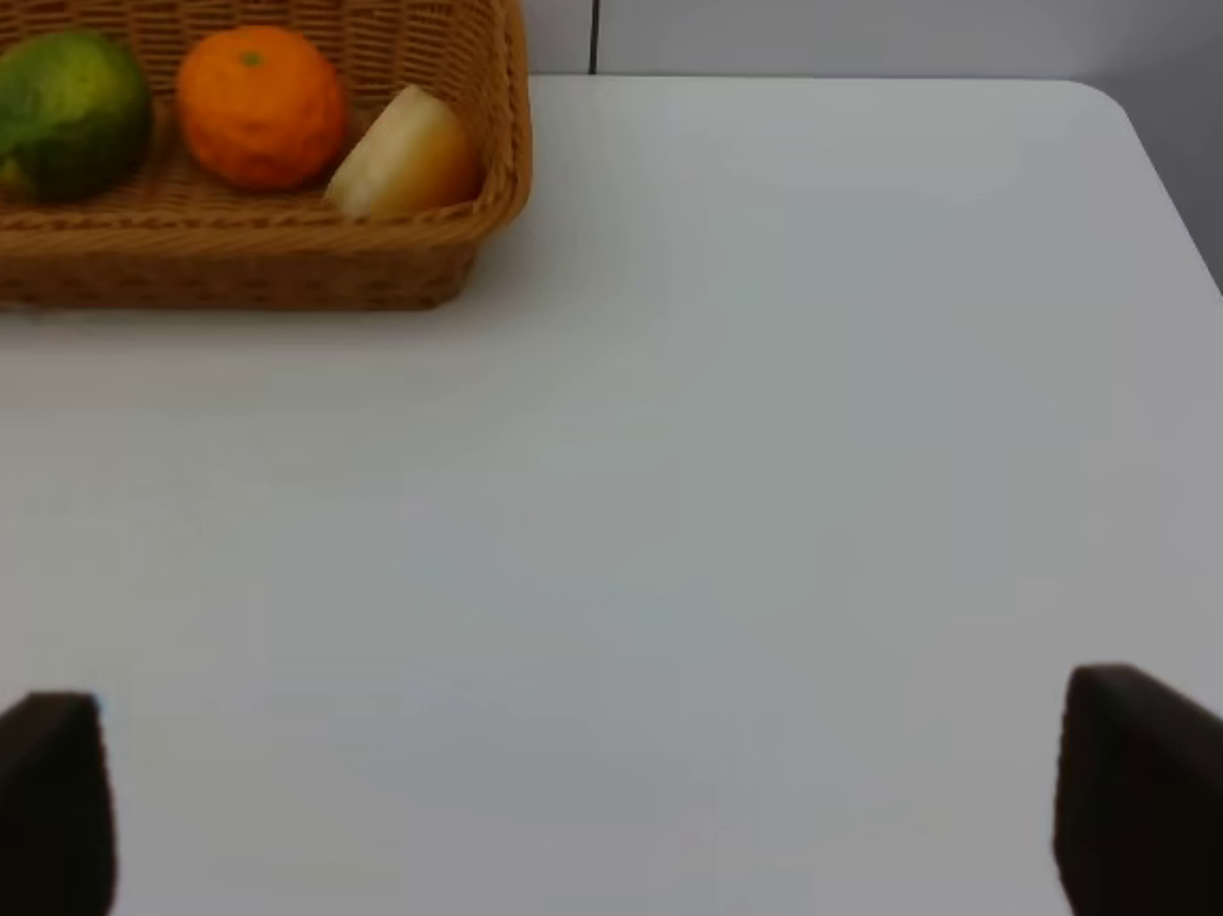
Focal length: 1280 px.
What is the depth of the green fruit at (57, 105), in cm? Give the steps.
Actual size ≈ 6.8 cm
Edge pixels: (57, 33), (57, 199)
Size in pixels = 199 − 33 = 166 px
Distance from the camera = focal length × actual size / size in pixels = 1280 × 6.8 / 166 = 52.4 cm
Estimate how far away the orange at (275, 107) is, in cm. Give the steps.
Actual size ≈ 7.0 cm
Edge pixels: (180, 107), (346, 107)
Size in pixels = 346 − 180 = 166 px
Distance from the camera = focal length × actual size / size in pixels = 1280 × 7.0 / 166 = 54.0 cm
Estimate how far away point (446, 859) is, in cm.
38.4
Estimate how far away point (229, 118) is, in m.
0.543
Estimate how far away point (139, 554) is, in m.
0.460
